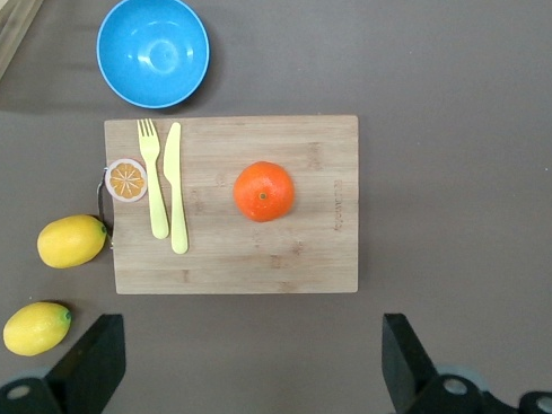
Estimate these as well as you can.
> Estimate the straight-line distance from the gripper tips to the orange at <264, 186>.
The straight-line distance between the gripper tips and the orange at <264, 186> is 35.1 centimetres.
